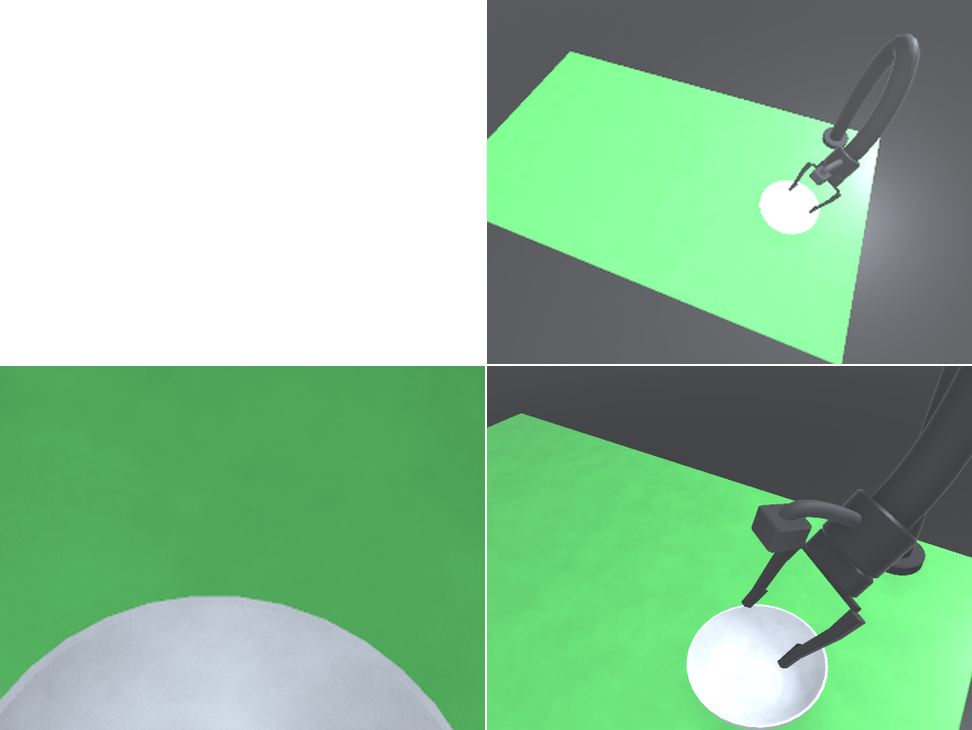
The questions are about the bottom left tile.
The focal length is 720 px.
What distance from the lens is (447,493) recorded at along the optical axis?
1.153 ft

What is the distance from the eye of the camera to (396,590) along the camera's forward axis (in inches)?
12.87

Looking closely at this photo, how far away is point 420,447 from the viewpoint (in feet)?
1.178

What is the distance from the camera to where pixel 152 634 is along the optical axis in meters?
0.248

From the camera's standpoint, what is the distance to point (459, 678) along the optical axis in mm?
316
